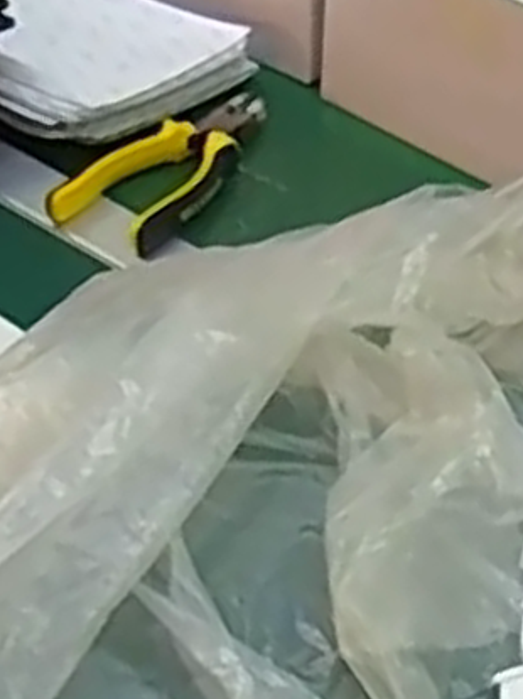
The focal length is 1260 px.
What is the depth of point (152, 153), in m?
0.704
